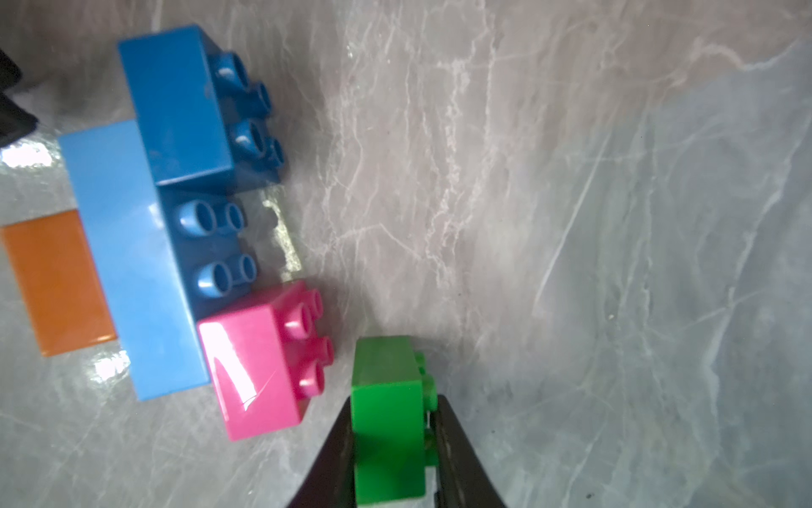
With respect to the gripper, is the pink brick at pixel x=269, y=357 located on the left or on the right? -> Measured against the claw, the pink brick at pixel x=269, y=357 lies left.
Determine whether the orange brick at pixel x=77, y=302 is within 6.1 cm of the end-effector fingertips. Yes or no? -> No.
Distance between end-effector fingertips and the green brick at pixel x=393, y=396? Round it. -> The gap between the jaw tips and the green brick at pixel x=393, y=396 is about 1 in.
